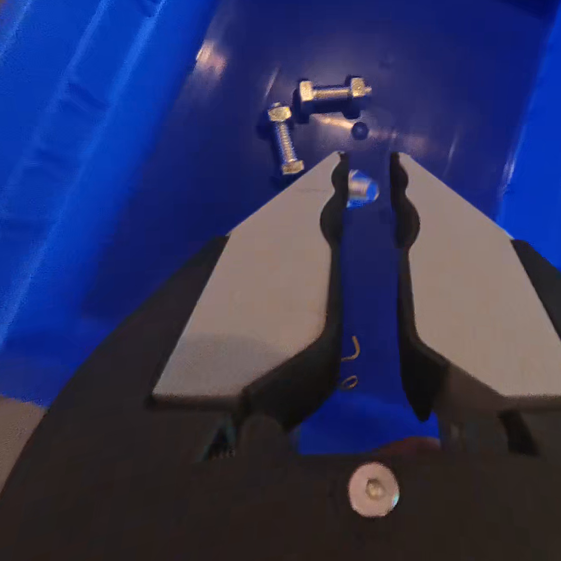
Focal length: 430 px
**With the point at (272,304) as zero, what's the depth of the point at (391,236)?**
Approx. 0.14 meters

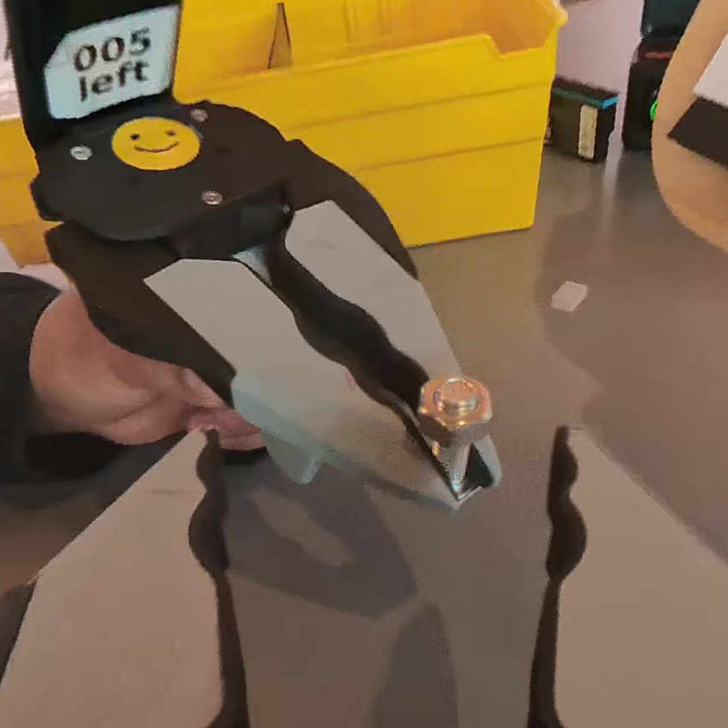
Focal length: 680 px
**With the point at (61,589) as zero, what's the depth of the point at (358,129)?**
Approx. 0.27 meters

